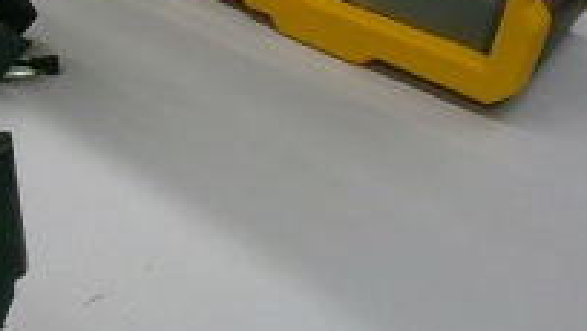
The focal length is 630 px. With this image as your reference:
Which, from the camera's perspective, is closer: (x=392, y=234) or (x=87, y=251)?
(x=87, y=251)

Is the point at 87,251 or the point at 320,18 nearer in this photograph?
the point at 87,251

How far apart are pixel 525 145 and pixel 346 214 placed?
10.1 cm

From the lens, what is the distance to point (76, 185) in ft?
0.719

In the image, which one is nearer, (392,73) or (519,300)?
(519,300)

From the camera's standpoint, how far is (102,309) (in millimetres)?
180

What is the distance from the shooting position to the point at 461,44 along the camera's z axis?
29.3cm

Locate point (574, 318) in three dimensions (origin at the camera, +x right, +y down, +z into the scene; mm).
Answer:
(87, 47, 202)

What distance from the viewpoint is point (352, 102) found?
0.288 meters

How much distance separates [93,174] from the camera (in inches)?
8.86

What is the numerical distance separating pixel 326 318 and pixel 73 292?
0.245 feet

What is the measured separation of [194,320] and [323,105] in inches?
5.18

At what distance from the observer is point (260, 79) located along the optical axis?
11.62 inches

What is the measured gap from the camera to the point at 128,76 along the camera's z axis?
0.281 m

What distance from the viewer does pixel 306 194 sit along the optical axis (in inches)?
9.14

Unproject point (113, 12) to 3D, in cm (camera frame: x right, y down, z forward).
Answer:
(-9.8, -8.3, 33.1)

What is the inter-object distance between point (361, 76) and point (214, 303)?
15.9 cm
